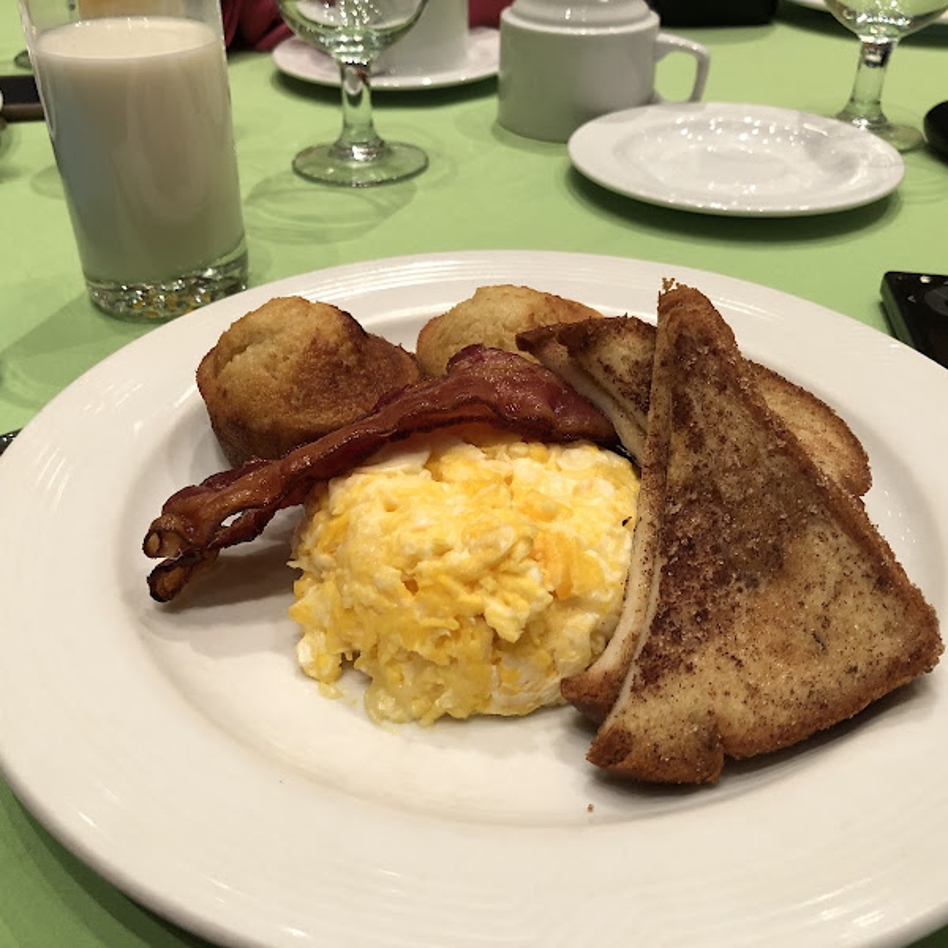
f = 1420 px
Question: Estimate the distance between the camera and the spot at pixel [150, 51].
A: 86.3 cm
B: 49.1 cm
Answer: B

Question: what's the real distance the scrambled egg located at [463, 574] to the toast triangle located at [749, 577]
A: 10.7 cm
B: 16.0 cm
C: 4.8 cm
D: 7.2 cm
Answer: D

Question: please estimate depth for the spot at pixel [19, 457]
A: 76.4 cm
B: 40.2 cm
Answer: B

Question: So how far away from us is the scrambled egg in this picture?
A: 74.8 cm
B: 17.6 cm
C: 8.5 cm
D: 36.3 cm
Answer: D

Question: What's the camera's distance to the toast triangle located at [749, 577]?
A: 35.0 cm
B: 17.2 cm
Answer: A

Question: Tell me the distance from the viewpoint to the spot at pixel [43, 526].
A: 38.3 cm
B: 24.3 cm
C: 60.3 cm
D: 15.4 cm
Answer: A

